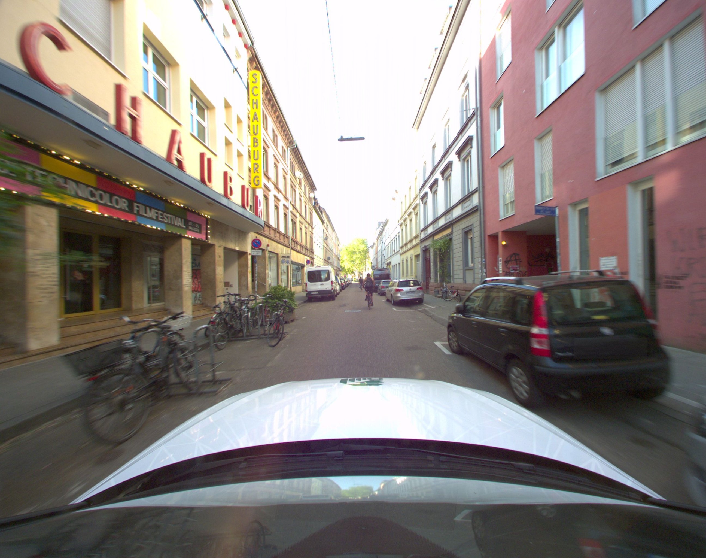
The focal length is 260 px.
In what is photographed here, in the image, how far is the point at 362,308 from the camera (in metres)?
12.9

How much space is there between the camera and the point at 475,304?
4.52 metres

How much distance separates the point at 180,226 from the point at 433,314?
1005 cm

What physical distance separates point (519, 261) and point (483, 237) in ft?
6.19

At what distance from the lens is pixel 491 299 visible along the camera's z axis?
13.3 feet

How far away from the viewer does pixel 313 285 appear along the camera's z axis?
18.6m

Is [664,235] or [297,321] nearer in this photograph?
[664,235]

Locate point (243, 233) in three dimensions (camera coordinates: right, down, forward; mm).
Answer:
(-6056, -2277, 13917)

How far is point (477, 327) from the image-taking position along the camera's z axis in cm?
418

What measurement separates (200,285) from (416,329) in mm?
10836

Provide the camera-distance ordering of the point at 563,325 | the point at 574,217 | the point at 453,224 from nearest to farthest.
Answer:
the point at 563,325 < the point at 574,217 < the point at 453,224

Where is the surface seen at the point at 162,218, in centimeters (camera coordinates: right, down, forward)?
(-601, -179, 813)

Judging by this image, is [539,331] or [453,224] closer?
[539,331]

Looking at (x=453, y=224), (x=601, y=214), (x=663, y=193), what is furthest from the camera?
(x=453, y=224)

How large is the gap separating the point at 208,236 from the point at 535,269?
13895 mm

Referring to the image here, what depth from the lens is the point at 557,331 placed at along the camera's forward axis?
2918mm

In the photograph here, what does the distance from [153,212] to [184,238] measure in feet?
4.88

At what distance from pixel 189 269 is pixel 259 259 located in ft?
27.7

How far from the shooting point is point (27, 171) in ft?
6.10

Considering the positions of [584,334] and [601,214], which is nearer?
[584,334]

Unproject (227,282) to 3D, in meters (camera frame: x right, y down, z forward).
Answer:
(-7.08, 0.28, 14.32)

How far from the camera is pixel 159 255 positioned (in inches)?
424

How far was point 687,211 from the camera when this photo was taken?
181 inches
